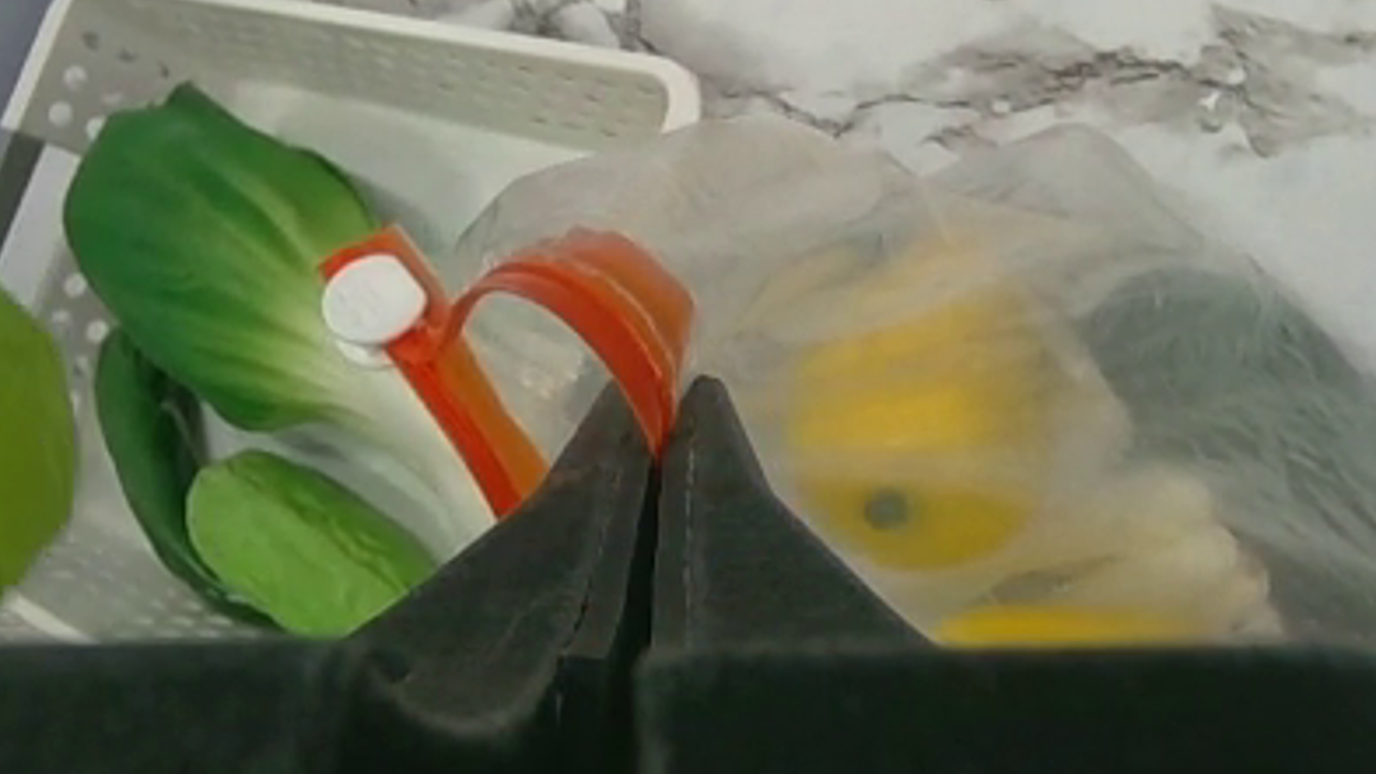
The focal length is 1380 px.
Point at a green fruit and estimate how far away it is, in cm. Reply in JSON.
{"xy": [278, 534], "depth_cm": 43.3}
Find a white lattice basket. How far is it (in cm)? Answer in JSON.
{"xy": [432, 113], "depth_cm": 51.1}
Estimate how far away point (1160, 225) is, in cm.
37.2
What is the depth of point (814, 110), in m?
0.440
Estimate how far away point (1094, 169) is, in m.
0.387
